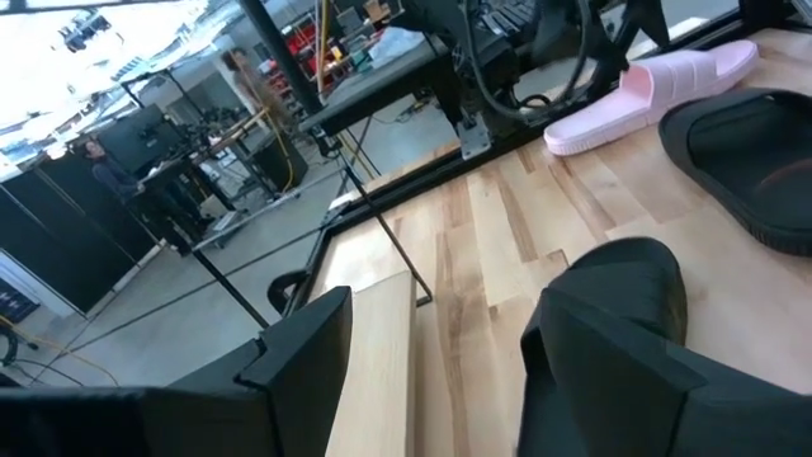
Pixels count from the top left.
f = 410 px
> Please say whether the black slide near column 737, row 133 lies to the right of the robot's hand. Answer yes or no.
yes
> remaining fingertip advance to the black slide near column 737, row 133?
Looks like 26.5 cm.
